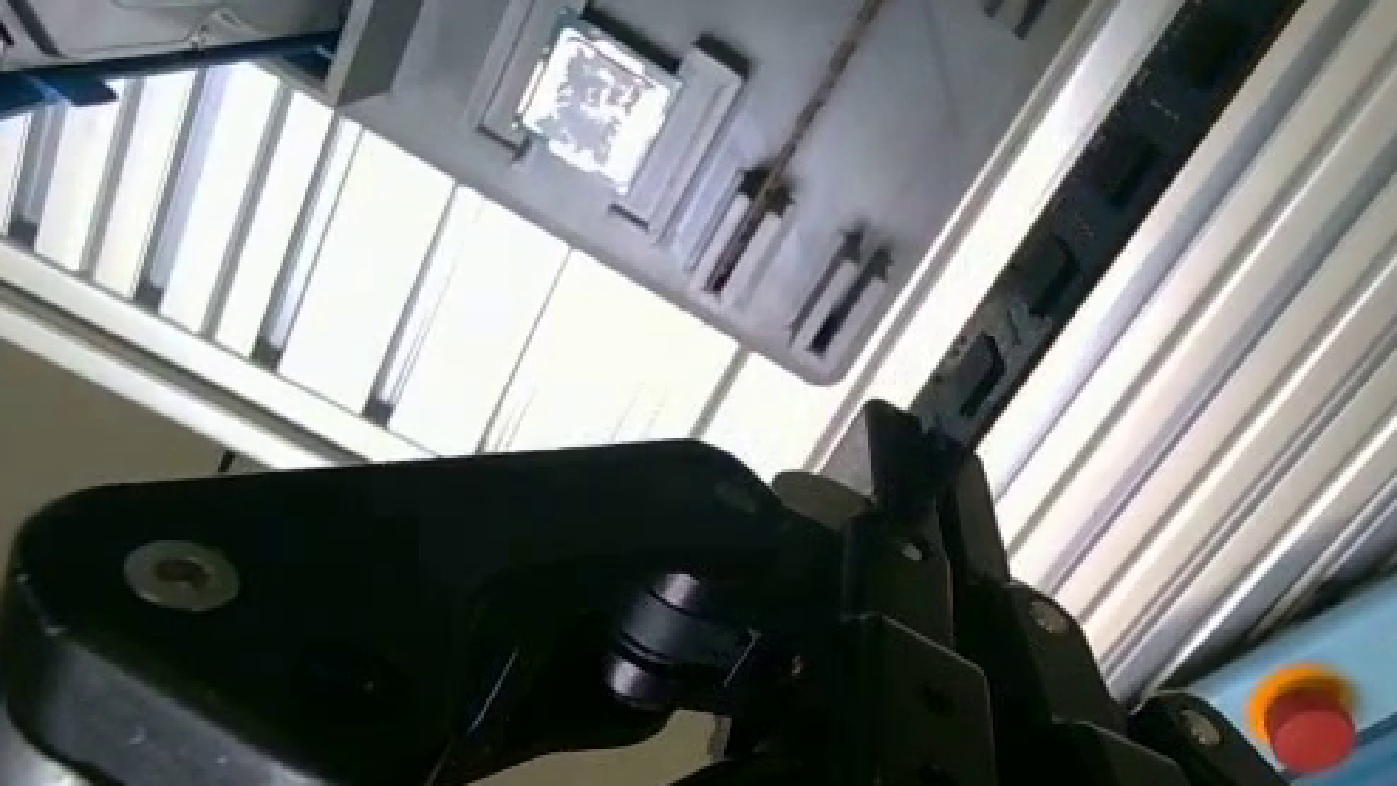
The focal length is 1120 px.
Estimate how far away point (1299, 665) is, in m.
0.387
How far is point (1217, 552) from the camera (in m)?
0.405
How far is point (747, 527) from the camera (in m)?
0.108
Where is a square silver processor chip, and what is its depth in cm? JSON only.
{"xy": [598, 100], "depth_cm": 31.4}
